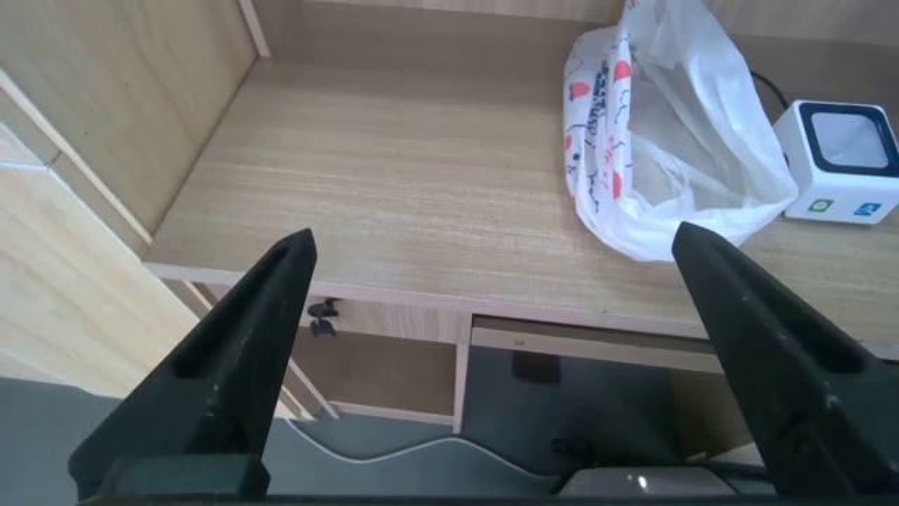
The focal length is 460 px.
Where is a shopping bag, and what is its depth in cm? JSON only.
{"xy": [660, 134], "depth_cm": 53.0}
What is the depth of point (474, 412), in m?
1.070
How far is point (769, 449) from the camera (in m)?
0.088
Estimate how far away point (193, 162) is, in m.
0.511
